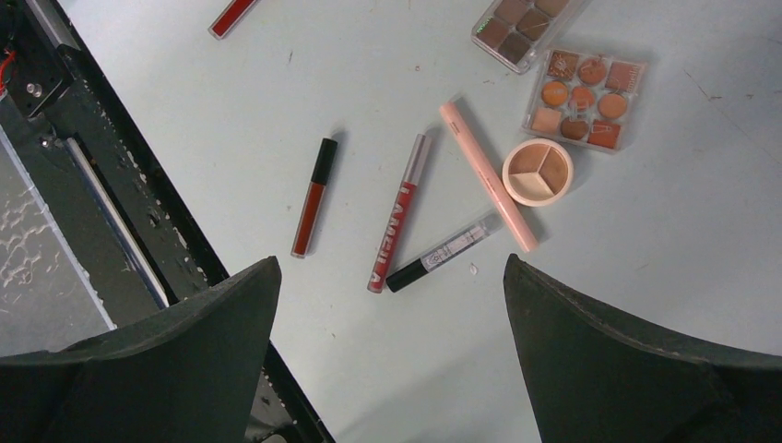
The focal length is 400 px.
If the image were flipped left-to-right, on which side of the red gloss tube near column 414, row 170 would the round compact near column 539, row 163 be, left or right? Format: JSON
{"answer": "left"}
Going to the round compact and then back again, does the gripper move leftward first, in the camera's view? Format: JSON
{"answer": "no"}
